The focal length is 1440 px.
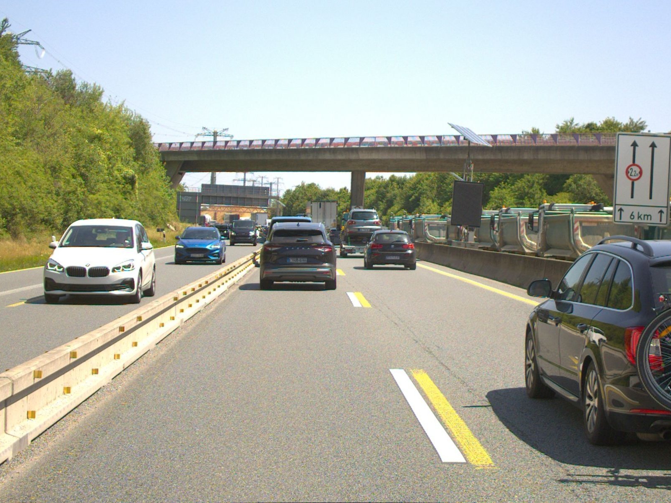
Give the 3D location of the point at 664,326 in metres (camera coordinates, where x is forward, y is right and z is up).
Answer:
(8.20, 1.87, -0.42)

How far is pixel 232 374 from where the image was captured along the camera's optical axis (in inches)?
579

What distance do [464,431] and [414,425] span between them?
1.41ft

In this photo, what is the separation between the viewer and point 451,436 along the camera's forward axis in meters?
10.4

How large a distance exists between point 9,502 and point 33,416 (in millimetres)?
2138

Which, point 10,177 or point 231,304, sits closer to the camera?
point 231,304

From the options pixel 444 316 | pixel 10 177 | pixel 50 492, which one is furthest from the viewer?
pixel 10 177

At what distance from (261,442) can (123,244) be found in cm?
1896

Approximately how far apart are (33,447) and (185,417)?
206cm

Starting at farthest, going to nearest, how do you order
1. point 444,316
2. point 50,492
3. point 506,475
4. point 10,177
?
point 10,177
point 444,316
point 506,475
point 50,492

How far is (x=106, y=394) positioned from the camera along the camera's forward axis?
12655mm

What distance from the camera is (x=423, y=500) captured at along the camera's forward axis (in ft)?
26.2

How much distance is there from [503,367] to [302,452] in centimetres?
635

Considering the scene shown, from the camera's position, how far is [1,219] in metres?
57.2

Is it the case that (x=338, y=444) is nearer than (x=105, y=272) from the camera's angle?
Yes

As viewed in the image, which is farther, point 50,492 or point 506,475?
point 506,475

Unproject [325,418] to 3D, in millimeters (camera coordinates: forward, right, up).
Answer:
(11334, -78, -1311)

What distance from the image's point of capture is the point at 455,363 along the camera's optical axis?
16.0m

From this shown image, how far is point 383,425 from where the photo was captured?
10.9 meters

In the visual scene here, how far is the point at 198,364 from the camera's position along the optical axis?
1562cm

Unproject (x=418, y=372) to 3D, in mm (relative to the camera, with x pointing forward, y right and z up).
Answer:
(14899, 859, -1243)

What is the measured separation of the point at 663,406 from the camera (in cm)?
832

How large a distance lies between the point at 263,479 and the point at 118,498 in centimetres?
98
